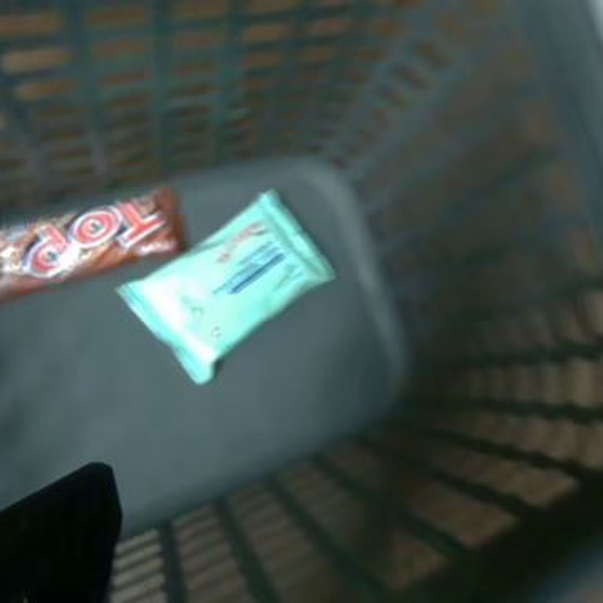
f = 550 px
From the jaws, how far left or right is the orange foil snack packet?

Roughly 20.5 centimetres to the left for the orange foil snack packet.

How far is it, along the gripper's heading, from the fingertips to the orange foil snack packet?

26.4 centimetres from the fingertips.

